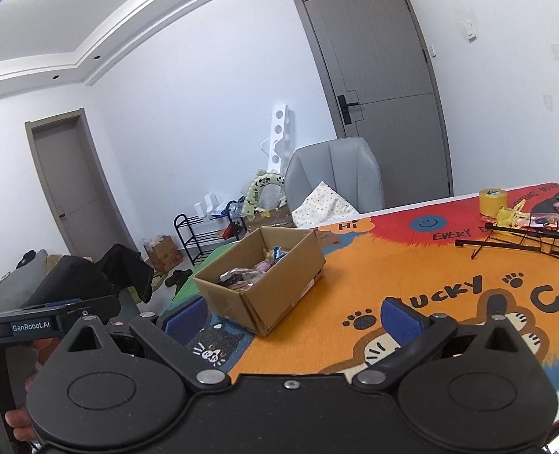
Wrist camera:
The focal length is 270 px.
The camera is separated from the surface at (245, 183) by 2.39 m.
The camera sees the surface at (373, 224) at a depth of 0.70 m.
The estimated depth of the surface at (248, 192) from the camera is 1.99 m.
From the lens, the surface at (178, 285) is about 2.24 m away.
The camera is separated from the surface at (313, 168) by 1.33 m.
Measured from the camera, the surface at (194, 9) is 1.78 m away.
